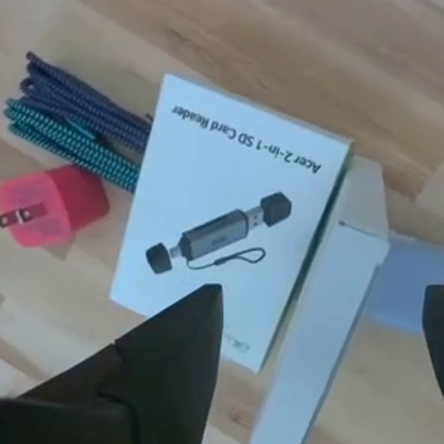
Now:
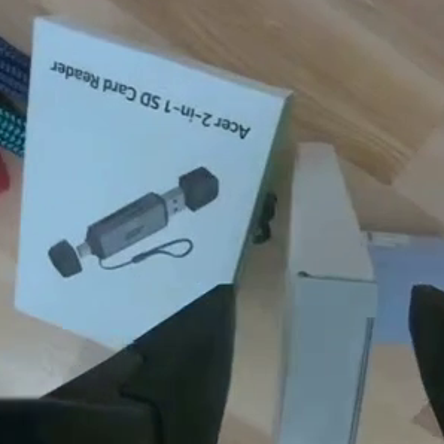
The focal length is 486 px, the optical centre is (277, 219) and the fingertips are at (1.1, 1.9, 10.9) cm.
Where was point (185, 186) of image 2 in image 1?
[264, 206]
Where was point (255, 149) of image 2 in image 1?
[323, 182]
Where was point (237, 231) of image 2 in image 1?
[302, 244]
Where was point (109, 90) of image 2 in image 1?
[215, 129]
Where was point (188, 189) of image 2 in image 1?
[267, 209]
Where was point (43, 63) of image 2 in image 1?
[167, 107]
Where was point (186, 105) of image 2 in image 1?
[274, 144]
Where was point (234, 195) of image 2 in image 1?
[303, 216]
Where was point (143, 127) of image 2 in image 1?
[237, 159]
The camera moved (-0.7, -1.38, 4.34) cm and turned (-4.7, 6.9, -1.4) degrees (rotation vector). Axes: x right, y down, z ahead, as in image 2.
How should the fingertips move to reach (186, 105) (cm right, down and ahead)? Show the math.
Same point in image 1: (274, 144)
Lens distortion: too large to triangulate
Depth ≈ 14.8 cm
Right of the camera = (x − centre x) × depth ÷ focal length = (186 − 277) × 14.8 ÷ 486 = -2.8 cm
Down from the camera = (y − centre y) × depth ÷ focal length = (105 − 219) × 14.8 ÷ 486 = -3.5 cm
From the fingertips = (right, down, depth) − fingertips = (-2.8, -3.5, 14.8) − (1.1, 1.9, 10.9) = (-3.9, -5.4, 3.9) cm
Between the fingers? no
